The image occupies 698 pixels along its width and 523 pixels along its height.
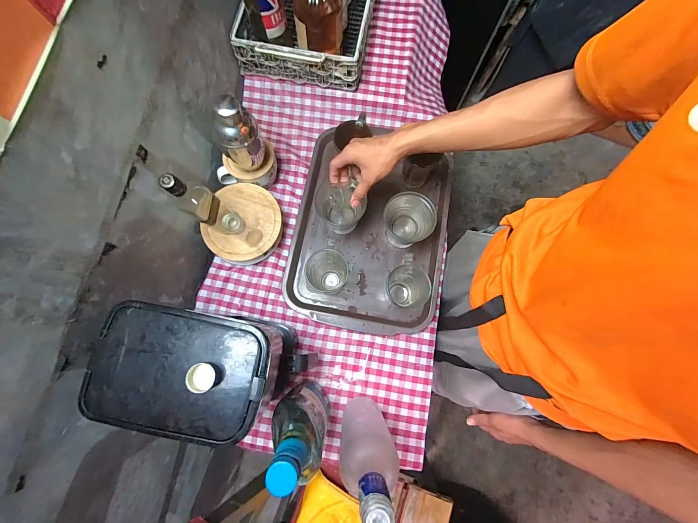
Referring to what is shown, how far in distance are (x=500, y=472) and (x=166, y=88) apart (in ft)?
4.979

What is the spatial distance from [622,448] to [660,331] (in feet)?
0.719

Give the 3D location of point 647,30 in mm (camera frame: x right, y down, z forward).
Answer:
(238, -184, 243)

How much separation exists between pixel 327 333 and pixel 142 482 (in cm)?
42.6

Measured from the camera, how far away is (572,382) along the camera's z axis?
344 millimetres

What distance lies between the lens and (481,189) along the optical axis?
4.450 feet

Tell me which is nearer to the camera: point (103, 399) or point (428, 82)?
point (103, 399)

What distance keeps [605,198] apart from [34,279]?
579 millimetres

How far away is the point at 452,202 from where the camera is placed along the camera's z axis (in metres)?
1.346

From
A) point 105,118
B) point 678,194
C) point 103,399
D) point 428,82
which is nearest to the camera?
point 678,194

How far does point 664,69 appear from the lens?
244 millimetres

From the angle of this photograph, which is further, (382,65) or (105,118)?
(382,65)

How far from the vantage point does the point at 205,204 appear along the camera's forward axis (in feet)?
1.574

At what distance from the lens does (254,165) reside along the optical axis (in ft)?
1.867

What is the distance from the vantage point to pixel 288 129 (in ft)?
2.223

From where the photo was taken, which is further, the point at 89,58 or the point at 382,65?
the point at 382,65

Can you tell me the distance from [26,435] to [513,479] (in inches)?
55.62

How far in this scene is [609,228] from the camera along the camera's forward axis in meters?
0.273

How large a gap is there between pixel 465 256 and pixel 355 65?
0.424 m

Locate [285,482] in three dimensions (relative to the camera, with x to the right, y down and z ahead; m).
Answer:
(-0.060, 0.209, 0.286)

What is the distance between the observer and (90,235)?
1.230ft

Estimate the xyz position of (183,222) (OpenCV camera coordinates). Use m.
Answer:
(-0.300, -0.071, 0.553)

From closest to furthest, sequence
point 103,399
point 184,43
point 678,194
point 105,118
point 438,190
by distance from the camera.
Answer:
point 678,194 < point 103,399 < point 105,118 < point 184,43 < point 438,190
